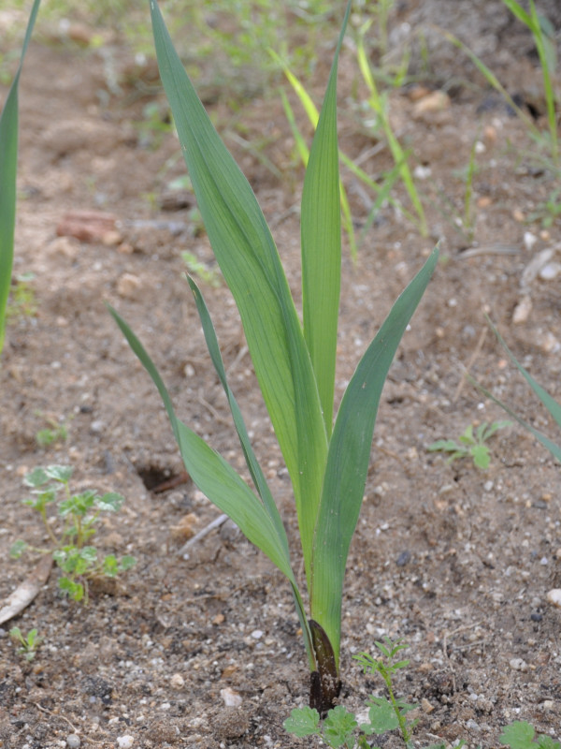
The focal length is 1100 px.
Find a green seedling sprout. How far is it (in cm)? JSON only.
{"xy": [389, 131], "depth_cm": 58.4}
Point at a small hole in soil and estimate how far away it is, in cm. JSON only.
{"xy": [160, 477], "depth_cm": 55.0}
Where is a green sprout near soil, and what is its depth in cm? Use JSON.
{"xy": [72, 530], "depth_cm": 48.5}
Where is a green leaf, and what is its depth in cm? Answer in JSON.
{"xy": [355, 460], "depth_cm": 39.5}
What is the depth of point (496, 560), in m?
0.47
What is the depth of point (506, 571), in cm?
46.9
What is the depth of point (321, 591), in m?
0.41
